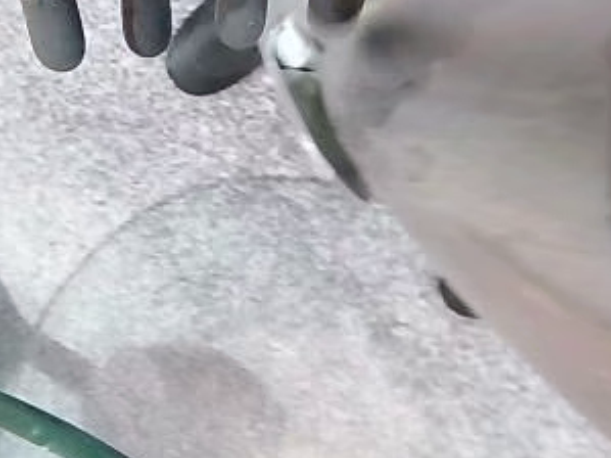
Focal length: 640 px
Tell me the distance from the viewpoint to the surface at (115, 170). ~0.573 m
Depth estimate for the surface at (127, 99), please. ~0.544 m
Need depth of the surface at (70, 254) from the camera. ~0.610 m
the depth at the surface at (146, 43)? ~0.146 m
